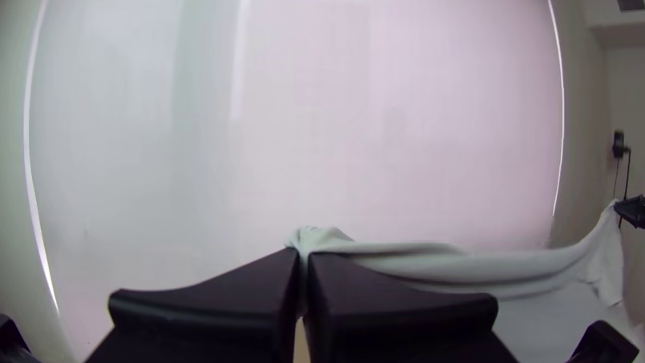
Question: For this image, determine the depth of the spot at pixel (364, 146). Tell me briefly.
Answer: Somewhere near 619 millimetres.

Question: For this image, determine the depth of the spot at pixel (134, 66). Tell me briefly.
Answer: Somewhere near 469 millimetres.

Question: For this image, determine the depth of the spot at pixel (94, 195). Tell me briefly.
Answer: Somewhere near 488 millimetres.

Question: For this image, determine the depth of the spot at pixel (314, 202). Tell me briefly.
Answer: Somewhere near 613 millimetres.

Question: For this image, determine the depth of the spot at pixel (303, 83). Tell me briefly.
Answer: Somewhere near 565 millimetres.

Question: For this image, determine the depth of the spot at pixel (94, 7). Tell me briefly.
Answer: Somewhere near 403 millimetres.

Question: 300 millimetres — is the spot at pixel (228, 252) closer than that to the camera?
Answer: no

Question: Please give distance of the spot at pixel (228, 252) from the spot at pixel (94, 195). Tell me briefly.
Answer: That's roughly 362 millimetres.

